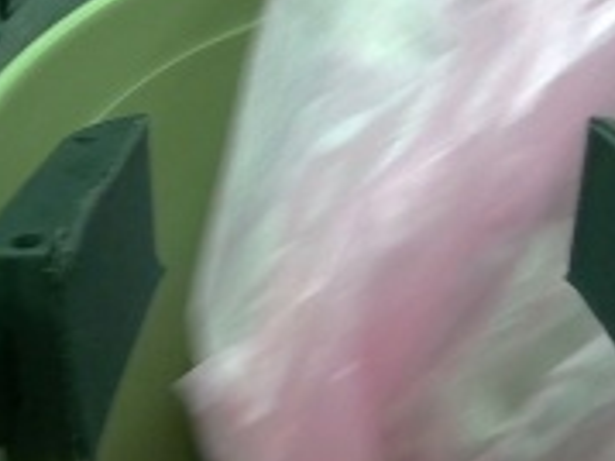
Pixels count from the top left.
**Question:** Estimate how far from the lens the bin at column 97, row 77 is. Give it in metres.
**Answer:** Approx. 0.226 metres.

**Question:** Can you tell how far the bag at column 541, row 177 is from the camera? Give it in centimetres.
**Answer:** Approx. 11.9 centimetres.

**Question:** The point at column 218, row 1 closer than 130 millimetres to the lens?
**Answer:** Nope.

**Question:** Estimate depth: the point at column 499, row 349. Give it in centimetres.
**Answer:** Approx. 12.5 centimetres.

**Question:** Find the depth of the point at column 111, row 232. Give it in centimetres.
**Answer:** Approx. 8.8 centimetres.

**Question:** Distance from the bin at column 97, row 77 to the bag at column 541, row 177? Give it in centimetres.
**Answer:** Approx. 15.3 centimetres.

